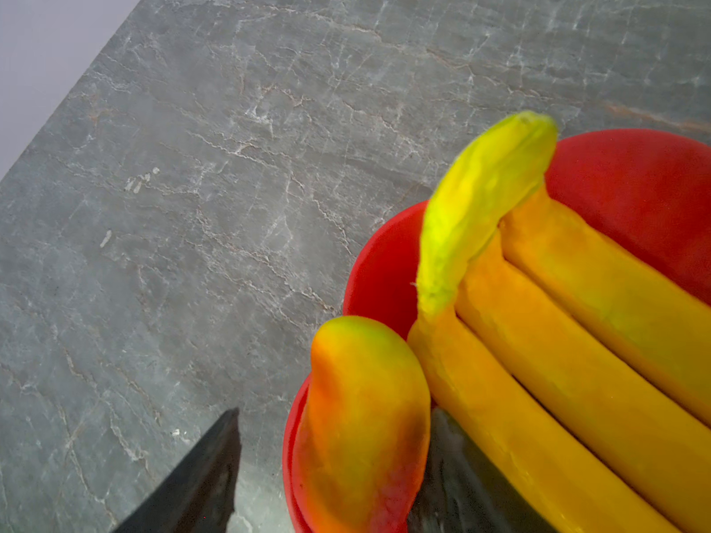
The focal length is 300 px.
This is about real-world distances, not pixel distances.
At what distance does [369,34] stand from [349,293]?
0.635 ft

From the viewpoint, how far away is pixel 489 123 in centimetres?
19.0

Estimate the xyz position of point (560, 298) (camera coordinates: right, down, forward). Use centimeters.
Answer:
(7.7, 1.1, 12.1)

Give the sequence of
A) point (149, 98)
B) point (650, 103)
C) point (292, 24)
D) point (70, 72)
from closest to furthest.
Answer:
point (650, 103) → point (292, 24) → point (149, 98) → point (70, 72)

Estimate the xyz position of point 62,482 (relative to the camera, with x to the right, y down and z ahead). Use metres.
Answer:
(-0.216, 0.149, 0.208)

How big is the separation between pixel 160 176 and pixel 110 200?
55mm

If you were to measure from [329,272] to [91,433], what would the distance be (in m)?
0.21

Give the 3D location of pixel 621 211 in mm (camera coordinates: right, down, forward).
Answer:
(109, -22, 132)

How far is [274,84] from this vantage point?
230 mm

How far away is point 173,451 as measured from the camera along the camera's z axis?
0.639 ft

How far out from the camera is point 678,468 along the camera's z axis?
10.0 centimetres

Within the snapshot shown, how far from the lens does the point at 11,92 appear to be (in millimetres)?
272

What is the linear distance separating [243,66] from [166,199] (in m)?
0.12

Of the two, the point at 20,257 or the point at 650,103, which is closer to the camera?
the point at 650,103

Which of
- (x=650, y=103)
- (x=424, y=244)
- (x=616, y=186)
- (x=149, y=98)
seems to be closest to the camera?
(x=424, y=244)

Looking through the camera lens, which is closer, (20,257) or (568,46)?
(568,46)

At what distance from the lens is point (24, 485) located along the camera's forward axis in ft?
0.70

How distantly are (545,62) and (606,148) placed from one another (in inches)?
3.76

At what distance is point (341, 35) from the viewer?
0.736ft

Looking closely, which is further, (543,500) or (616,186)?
(616,186)

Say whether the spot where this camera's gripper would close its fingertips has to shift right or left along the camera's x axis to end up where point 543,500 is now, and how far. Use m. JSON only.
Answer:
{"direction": "right", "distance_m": 0.066}

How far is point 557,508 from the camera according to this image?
0.10 meters

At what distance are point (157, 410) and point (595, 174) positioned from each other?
28.1 centimetres

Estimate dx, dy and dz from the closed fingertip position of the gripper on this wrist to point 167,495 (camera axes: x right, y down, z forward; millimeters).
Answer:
(-30, -3, -36)

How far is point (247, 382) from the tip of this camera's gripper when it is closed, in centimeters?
11.7

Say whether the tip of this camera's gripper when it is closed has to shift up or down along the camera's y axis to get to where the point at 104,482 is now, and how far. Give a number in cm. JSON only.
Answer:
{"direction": "down", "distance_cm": 9.5}

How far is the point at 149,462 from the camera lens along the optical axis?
0.20 m
